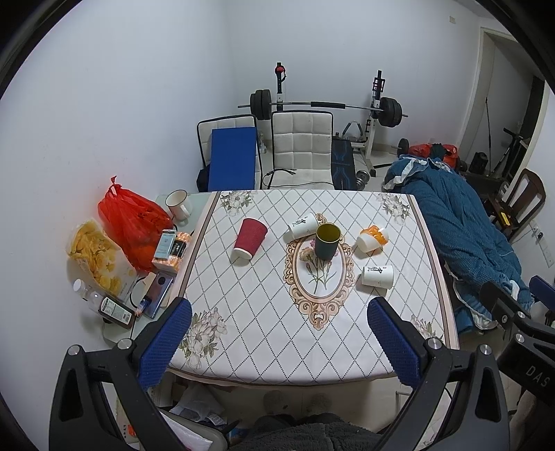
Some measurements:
how far away is the point at (343, 363) from the camera in this shot -> 47.1 centimeters
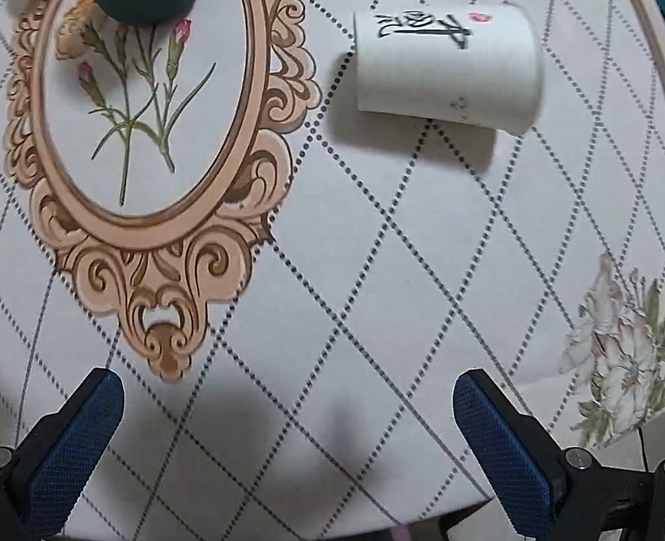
how far away is the point at (585, 350) from the camera in this shot -> 24.2 centimeters
